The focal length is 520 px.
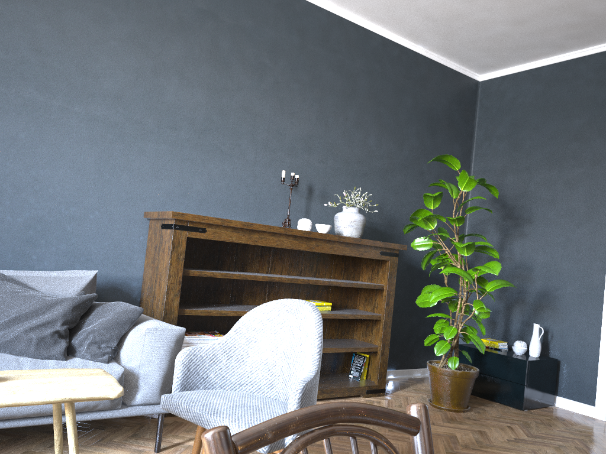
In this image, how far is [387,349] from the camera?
402cm

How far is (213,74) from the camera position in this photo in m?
3.57

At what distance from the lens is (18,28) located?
287cm

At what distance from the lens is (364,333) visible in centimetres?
423

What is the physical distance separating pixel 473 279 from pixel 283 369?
235cm

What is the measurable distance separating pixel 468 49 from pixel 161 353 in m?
3.80

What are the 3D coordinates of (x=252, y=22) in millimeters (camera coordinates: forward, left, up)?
(3739, 356, 1517)

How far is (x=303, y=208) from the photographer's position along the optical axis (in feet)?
13.3

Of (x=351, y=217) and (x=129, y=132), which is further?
(x=351, y=217)

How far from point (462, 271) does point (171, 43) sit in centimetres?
254

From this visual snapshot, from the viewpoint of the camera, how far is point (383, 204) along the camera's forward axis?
4.55 m

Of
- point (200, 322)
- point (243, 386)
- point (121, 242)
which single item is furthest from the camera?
point (200, 322)

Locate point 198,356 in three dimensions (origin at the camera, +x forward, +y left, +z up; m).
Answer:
(2.14, 0.43, -0.49)

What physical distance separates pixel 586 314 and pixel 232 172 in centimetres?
302

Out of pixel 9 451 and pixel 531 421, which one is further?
pixel 531 421

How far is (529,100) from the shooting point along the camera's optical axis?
482cm

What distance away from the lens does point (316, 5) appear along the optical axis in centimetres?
407

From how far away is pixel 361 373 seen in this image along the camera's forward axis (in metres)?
4.05

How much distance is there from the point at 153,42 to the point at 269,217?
1.40 metres

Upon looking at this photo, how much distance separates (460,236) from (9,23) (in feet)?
11.0

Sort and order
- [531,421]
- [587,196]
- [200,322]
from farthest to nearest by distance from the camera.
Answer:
[587,196], [531,421], [200,322]

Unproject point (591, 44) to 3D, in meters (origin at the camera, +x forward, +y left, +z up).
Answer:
(4.35, -2.39, 1.58)

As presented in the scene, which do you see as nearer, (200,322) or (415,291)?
(200,322)
